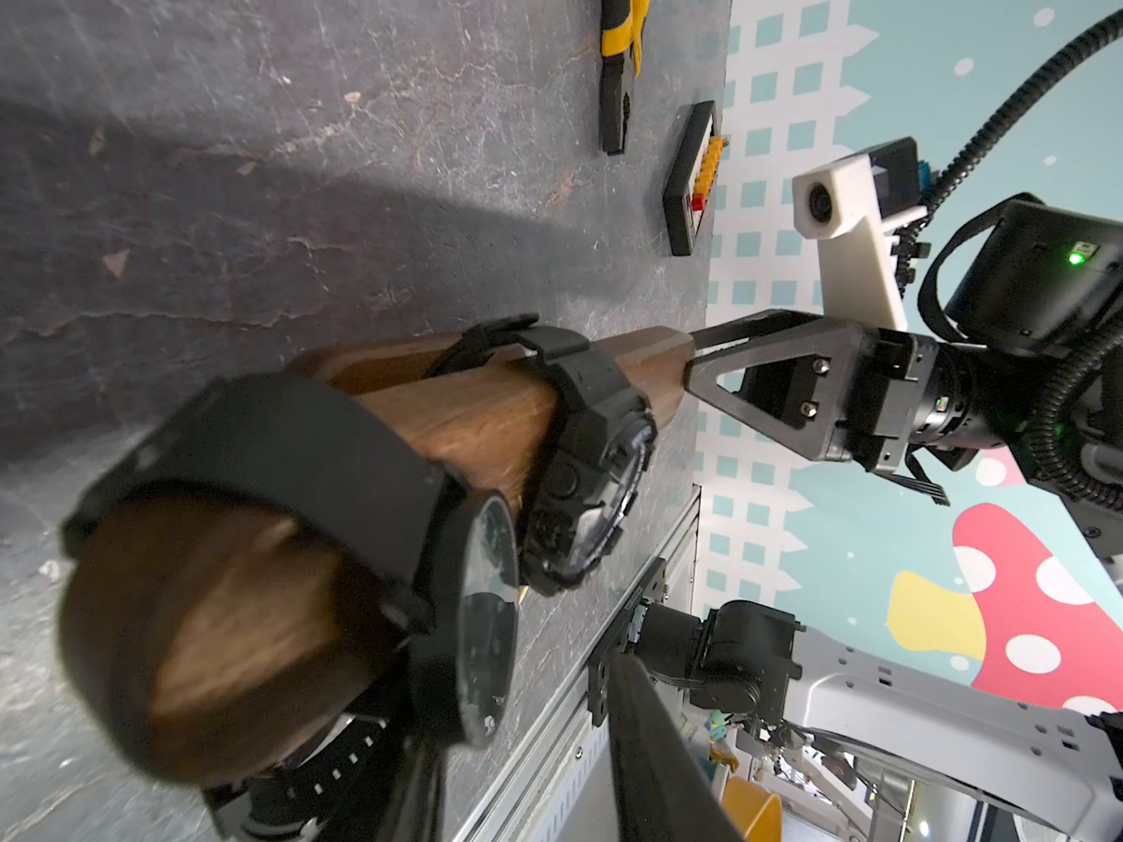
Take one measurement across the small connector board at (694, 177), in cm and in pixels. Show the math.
Actual span ≈ 14.1 cm
Edge pixels: (671, 248), (715, 116)
Apparent span = √((715 - 671)² + (248 - 116)²) = 139 px
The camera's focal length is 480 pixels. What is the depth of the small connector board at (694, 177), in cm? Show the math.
Depth = focal length × actual span / apparent span = 480 × 14.1 / 139 = 48.7 cm
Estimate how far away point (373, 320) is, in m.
0.18
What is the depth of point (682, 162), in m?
0.46
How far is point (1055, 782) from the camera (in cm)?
33.4
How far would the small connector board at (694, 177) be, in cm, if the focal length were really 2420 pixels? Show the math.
Depth = focal length × actual span / apparent span = 2420 × 14.1 / 139 = 245.5 cm
